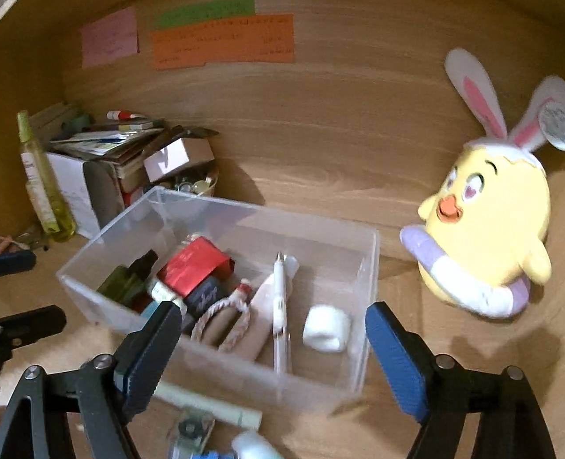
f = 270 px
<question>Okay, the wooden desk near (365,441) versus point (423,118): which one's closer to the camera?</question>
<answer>The nearer one is the wooden desk near (365,441).</answer>
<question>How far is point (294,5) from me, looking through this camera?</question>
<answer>It's roughly 9.4 in from the lens.</answer>
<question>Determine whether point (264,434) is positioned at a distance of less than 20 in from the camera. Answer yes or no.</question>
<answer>yes</answer>
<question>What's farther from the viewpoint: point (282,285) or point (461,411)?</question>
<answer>Point (282,285) is farther.</answer>
